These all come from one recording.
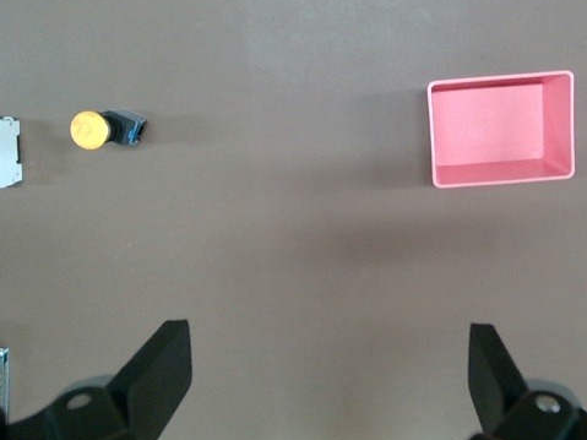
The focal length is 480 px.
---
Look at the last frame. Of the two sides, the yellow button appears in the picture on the left.
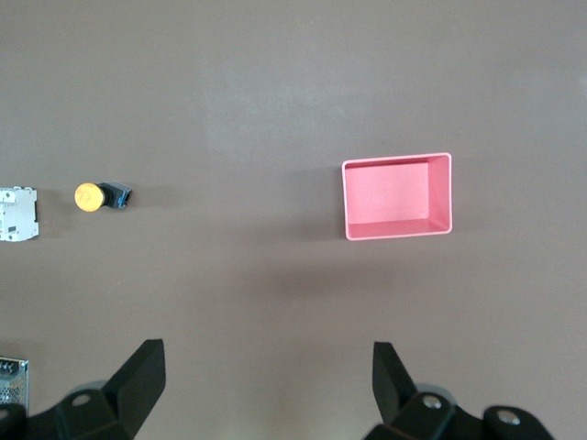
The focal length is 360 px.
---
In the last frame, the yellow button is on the left.
